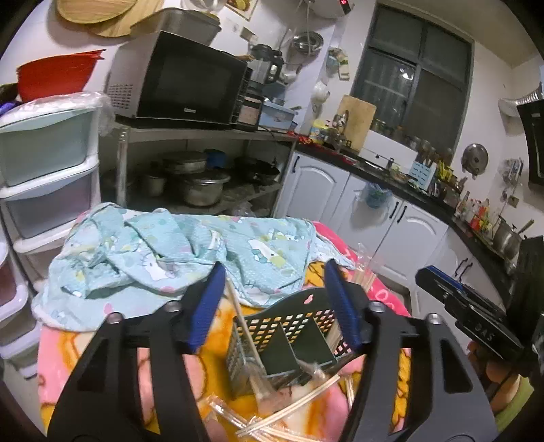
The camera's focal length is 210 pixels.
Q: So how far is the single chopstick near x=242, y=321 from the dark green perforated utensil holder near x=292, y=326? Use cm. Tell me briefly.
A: I get 8.9 centimetres.
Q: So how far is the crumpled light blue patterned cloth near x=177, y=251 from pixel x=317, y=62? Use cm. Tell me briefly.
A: I get 177.0 centimetres.
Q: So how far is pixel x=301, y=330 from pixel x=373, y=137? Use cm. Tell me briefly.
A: I get 183.4 centimetres.
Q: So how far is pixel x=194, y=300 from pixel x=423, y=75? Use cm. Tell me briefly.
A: I get 238.3 centimetres.
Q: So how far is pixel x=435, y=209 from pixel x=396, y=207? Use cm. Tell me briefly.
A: I get 29.5 centimetres.
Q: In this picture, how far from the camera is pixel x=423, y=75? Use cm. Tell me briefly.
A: Roughly 127.5 centimetres.
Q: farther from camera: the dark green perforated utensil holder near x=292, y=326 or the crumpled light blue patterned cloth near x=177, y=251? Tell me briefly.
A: It would be the crumpled light blue patterned cloth.
